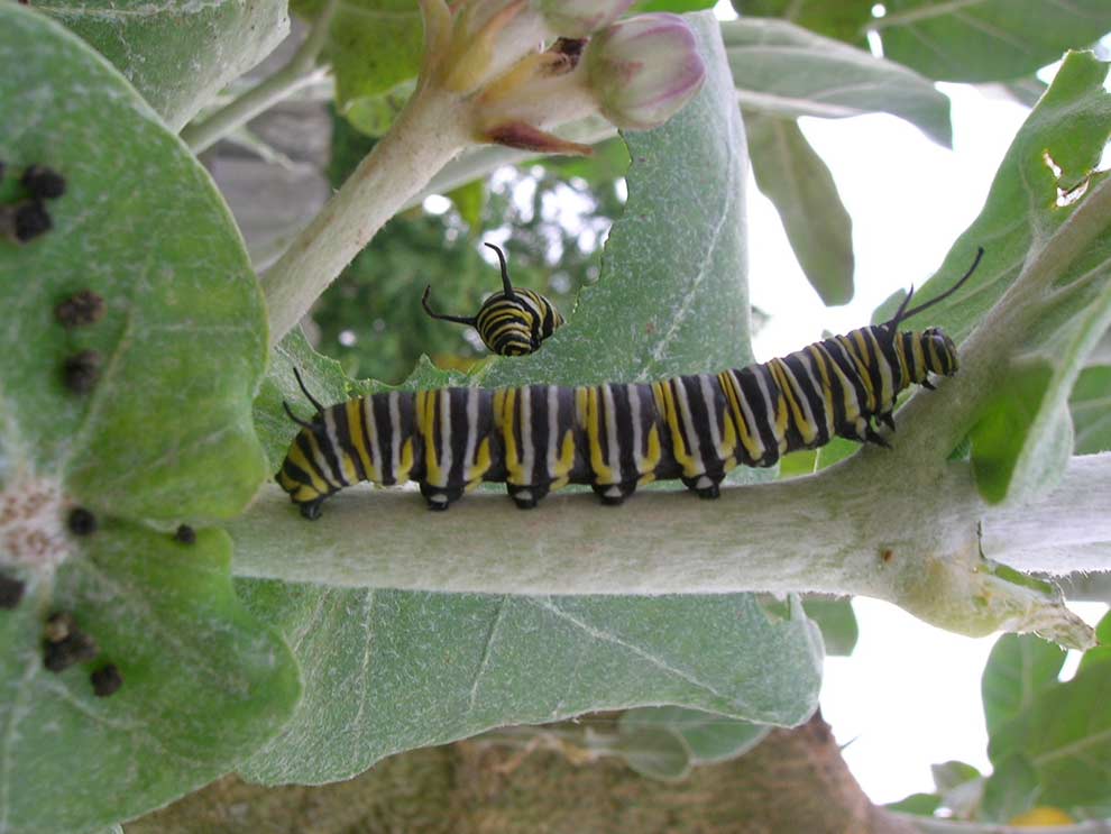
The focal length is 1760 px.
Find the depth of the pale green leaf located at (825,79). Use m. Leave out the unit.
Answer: 0.222
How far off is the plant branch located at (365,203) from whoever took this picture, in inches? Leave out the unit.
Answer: 5.6
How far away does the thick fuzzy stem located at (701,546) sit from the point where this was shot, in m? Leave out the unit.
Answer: 0.130
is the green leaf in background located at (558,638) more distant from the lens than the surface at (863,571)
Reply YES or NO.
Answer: YES
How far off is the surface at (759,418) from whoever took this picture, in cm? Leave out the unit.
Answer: 15.3
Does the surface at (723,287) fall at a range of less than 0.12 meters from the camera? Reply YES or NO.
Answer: NO
